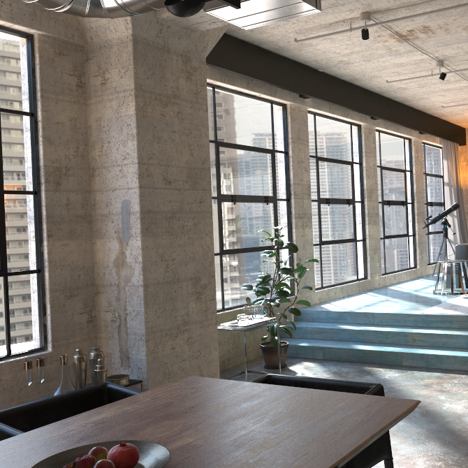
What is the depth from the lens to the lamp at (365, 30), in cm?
631.0
